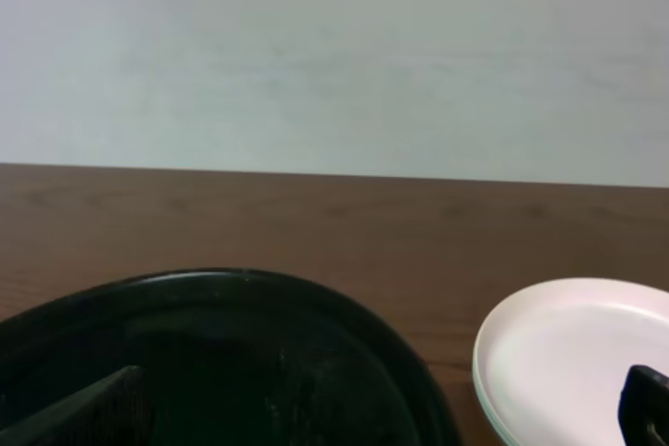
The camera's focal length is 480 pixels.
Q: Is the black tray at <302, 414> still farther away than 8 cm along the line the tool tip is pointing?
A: Yes
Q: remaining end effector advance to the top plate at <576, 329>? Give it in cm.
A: Around 21.4 cm
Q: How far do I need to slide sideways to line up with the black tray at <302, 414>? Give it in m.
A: 0.048 m to the left
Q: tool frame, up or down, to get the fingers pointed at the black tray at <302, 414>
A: Down
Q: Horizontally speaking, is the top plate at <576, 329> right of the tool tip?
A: Yes
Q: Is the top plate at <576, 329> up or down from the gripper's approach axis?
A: Down
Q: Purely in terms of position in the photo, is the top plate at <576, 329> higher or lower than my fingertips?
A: Higher
